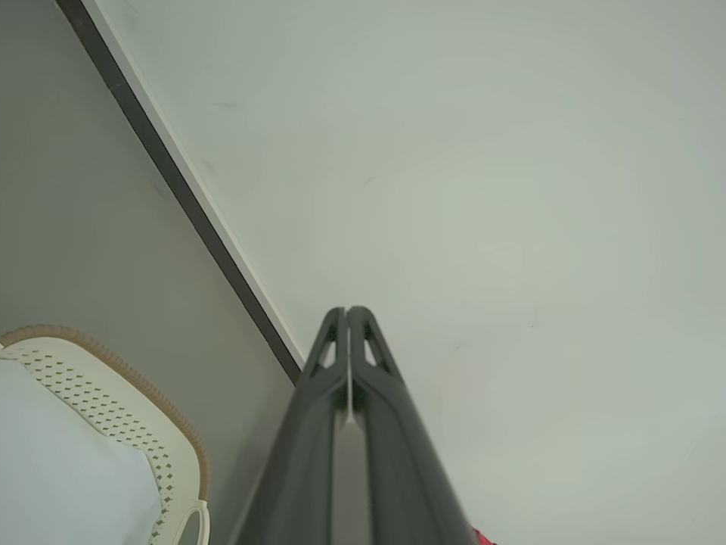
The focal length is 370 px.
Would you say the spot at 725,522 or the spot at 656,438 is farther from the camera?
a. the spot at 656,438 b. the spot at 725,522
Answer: b. the spot at 725,522
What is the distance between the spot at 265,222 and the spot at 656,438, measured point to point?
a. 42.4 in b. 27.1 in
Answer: a. 42.4 in
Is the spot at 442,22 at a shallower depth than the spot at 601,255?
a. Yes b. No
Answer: a. Yes
